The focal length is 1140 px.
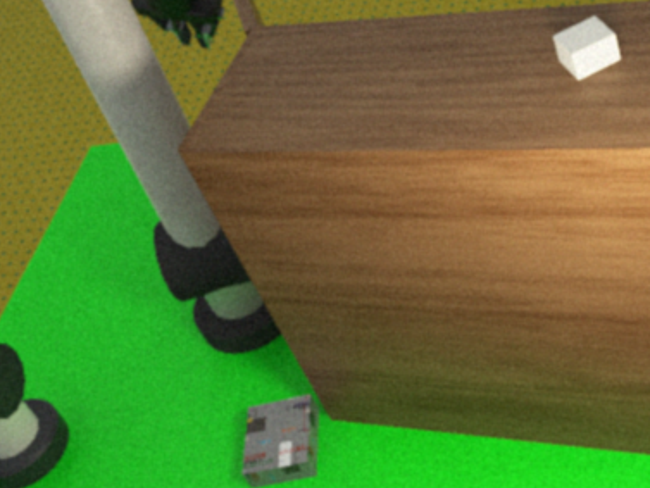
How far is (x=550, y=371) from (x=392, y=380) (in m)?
0.17

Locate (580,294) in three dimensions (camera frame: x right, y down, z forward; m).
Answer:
(0.207, 0.041, 0.923)

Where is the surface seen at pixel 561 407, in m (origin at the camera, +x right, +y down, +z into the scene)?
(0.218, 0.151, 1.055)

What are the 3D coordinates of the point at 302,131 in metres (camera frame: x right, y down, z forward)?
(-0.018, -0.091, 0.929)

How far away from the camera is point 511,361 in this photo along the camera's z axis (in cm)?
102.7

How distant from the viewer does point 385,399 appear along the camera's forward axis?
45.35 inches

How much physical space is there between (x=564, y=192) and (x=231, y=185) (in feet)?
0.95

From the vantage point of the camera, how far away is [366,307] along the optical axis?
104.3cm

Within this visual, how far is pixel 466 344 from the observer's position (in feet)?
3.38

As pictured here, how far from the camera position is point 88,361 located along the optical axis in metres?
1.42

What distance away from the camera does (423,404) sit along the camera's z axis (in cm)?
113.4

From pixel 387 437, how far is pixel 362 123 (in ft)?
1.32

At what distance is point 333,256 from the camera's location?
39.41 inches

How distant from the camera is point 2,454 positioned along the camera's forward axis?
1.30 m

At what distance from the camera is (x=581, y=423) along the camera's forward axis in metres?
1.06
